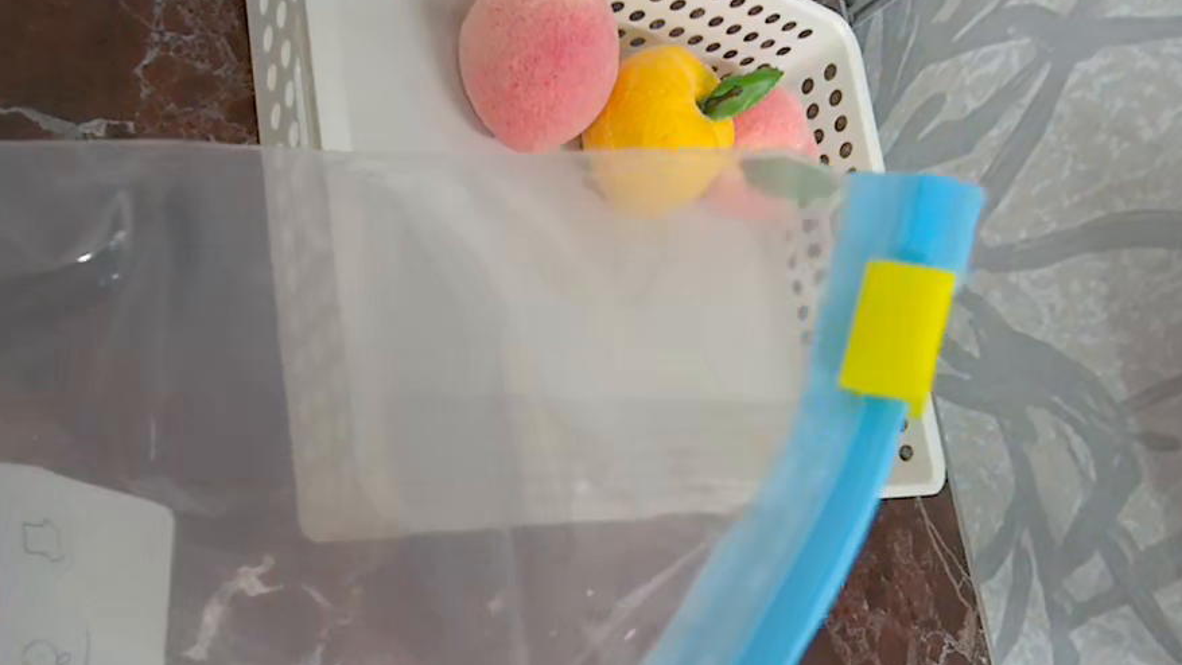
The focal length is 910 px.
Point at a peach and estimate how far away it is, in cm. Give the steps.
Position in the image: (539, 26)
Edge pixels: (469, 10), (607, 99)
Size in the image = sqrt((607 - 469)^2 + (99 - 10)^2) = 164 px
Real size ≈ 7.0 cm
Distance = focal length * real size / size in the image = 910 * 7.0 / 164 = 38.8 cm
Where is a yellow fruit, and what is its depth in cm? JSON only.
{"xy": [646, 121], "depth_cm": 43.0}
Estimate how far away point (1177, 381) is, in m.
0.616
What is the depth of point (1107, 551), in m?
0.653
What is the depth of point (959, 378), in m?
0.727
